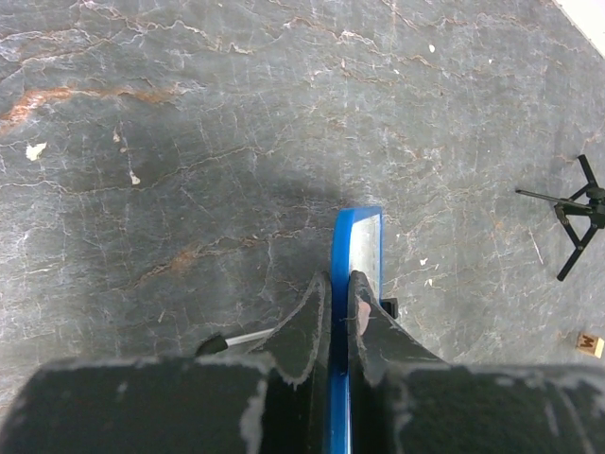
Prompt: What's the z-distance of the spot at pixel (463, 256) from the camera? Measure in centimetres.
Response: 42.8 centimetres

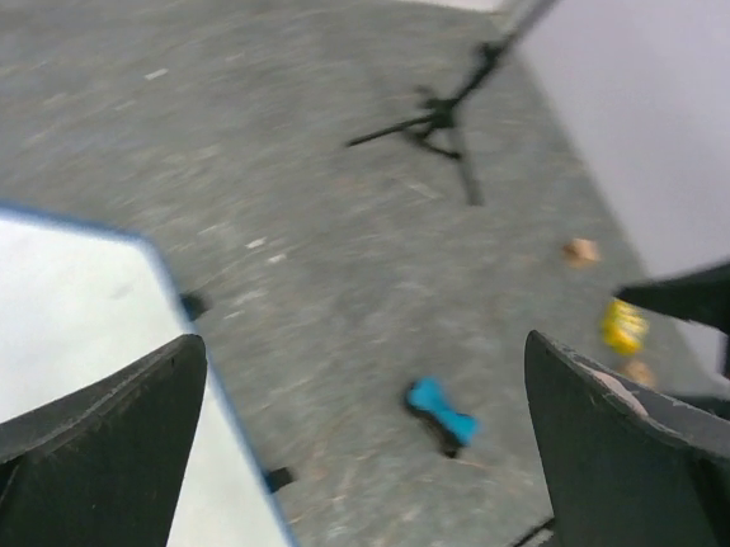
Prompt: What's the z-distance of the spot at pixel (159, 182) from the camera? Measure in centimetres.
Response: 49.8 centimetres

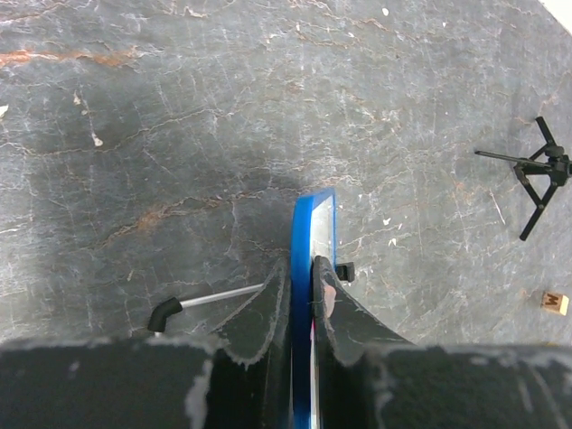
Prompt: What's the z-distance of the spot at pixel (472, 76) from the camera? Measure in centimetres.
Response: 46.2 centimetres

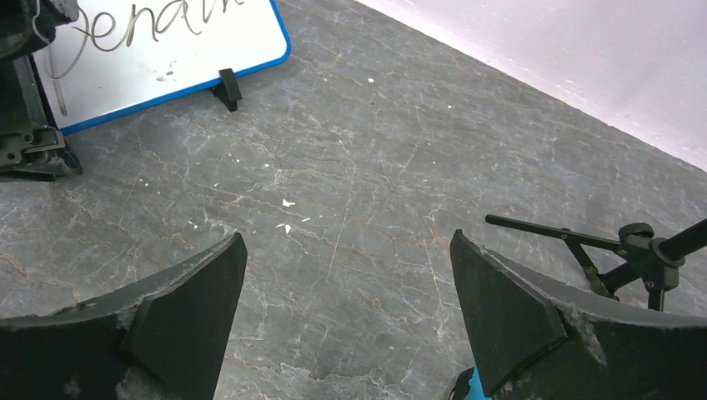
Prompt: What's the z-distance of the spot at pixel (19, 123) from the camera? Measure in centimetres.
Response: 19.9 centimetres

